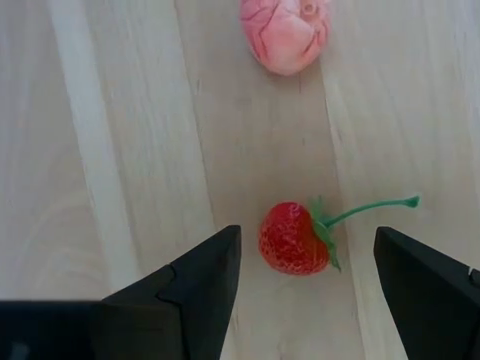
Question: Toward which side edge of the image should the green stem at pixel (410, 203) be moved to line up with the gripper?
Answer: left

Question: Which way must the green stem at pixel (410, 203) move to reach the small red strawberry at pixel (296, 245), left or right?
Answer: left

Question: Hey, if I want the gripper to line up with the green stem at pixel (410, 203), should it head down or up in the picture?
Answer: up

